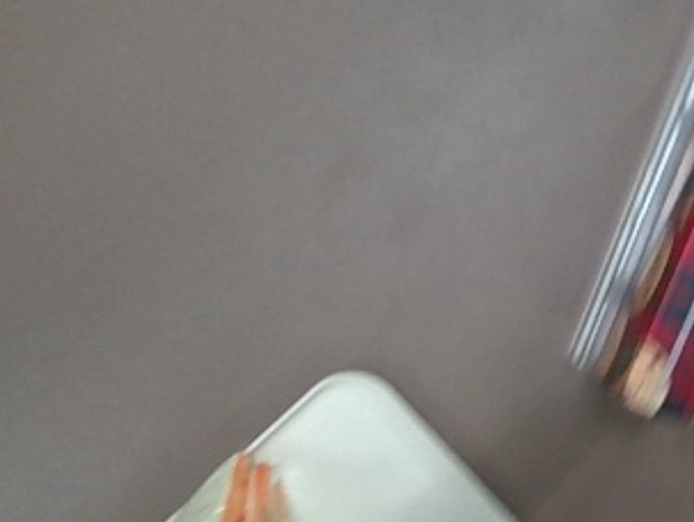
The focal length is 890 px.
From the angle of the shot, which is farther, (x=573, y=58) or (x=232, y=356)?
(x=232, y=356)

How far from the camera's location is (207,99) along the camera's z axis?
21.96 inches

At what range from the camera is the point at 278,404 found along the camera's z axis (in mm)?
556

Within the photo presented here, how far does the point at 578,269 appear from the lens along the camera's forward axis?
1.716 ft

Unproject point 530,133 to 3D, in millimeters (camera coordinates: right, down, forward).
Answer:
(109, -75, 527)

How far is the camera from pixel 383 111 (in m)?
0.54

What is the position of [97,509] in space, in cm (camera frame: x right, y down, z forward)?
(-15.9, 16.0, 57.7)

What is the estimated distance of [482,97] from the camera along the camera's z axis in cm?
53.1

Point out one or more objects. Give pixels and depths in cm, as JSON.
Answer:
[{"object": "tray", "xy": [406, 513], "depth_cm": 54.2}]

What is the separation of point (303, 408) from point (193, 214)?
0.14m

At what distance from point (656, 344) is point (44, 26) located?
0.40 m

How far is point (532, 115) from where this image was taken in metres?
0.53

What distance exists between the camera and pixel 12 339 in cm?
58.2

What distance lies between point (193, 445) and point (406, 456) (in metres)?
0.14

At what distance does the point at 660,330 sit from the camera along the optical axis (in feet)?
1.34

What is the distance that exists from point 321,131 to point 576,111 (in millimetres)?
151

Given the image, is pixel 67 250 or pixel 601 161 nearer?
pixel 601 161
